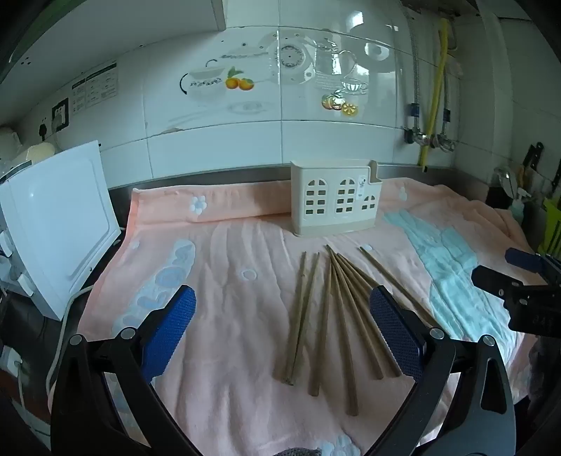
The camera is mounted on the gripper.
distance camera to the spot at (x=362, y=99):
0.461 m
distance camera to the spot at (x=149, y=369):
0.056 m
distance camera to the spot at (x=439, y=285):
0.281 m
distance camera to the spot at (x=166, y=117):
0.404 m
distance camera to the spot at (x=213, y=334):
0.232 m
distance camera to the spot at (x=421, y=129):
0.521 m
